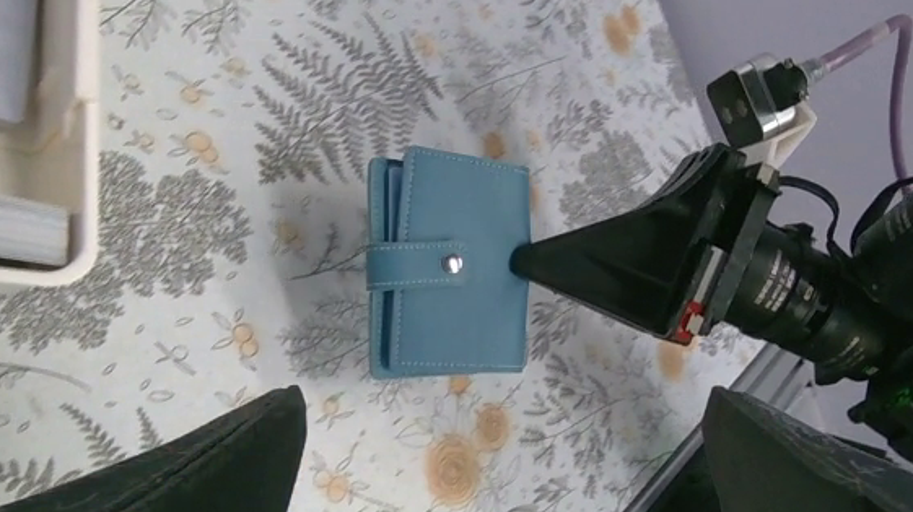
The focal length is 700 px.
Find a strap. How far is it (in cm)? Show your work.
Position in the image: (407, 264)
Opposite edges: (366, 267), (462, 264)
Size in the image = √((462 - 366)² + (267 - 264)²) = 96 px
Actual size ≈ 4.4 cm
Distance = focal length × actual size / size in the image = 700 × 4.4 / 96 = 32.1 cm
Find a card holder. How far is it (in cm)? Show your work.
Position in the image: (446, 199)
Opposite edges: (448, 153), (448, 374)
Size in the image = 374 - 153 = 221 px
Actual size ≈ 10.5 cm
Distance = focal length × actual size / size in the image = 700 × 10.5 / 221 = 33.3 cm
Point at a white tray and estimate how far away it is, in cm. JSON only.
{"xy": [34, 161], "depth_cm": 27.8}
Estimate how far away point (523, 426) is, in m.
0.460
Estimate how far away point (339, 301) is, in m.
0.379
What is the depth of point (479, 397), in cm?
43.8
